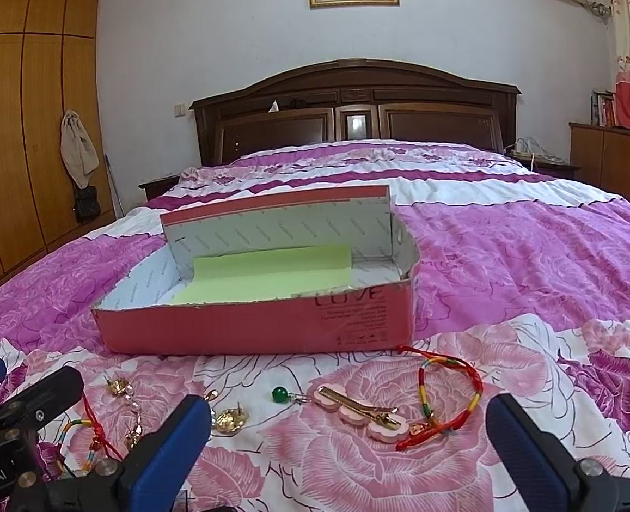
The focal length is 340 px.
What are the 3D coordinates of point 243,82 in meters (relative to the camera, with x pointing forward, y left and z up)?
(1.906, 0.474, 1.120)

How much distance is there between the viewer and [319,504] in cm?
11.4

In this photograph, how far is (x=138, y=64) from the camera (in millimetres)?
1883

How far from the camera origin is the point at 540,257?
0.334 m

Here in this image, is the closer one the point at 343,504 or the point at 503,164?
the point at 343,504

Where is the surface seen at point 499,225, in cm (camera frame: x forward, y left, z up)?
(43.7, -26.7, 5.2)

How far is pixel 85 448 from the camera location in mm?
154

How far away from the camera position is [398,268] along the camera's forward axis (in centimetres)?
33.4

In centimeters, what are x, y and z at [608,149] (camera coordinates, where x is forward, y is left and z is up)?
(131.1, -165.8, 71.1)

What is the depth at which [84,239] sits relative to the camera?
2.235 ft

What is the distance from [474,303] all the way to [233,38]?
2239mm

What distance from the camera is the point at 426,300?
270 millimetres

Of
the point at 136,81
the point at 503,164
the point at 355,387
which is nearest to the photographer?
the point at 355,387

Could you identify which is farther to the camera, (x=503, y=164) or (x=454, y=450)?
(x=503, y=164)

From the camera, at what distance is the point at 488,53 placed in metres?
1.628

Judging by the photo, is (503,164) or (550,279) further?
(503,164)

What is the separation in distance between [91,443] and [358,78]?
6.792 ft

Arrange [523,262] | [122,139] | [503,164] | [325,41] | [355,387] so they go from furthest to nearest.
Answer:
[122,139] > [325,41] > [503,164] > [523,262] > [355,387]

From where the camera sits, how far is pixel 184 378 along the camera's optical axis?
217 millimetres

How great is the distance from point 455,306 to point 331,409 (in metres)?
0.137

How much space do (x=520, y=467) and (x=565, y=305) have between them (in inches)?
9.79

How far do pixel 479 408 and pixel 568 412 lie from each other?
0.185 ft

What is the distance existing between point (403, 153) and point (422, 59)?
2.974 feet
